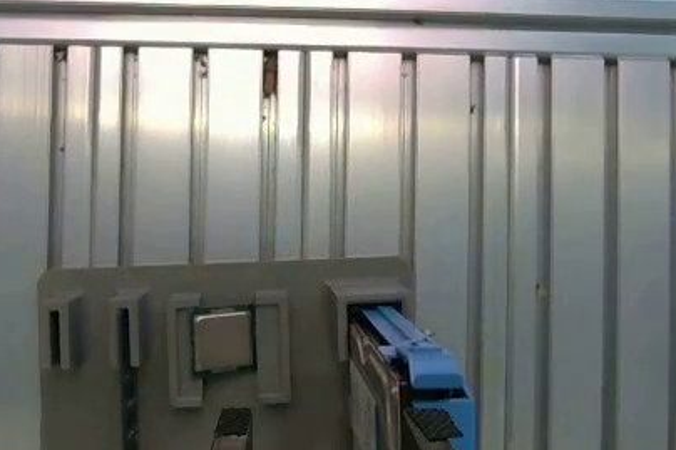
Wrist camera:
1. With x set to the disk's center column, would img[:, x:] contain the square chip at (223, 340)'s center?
No
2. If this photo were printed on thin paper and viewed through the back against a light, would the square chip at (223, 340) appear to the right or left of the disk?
Right
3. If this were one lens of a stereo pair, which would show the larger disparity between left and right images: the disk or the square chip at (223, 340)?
The disk
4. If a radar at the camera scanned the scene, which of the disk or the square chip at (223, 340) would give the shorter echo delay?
The disk
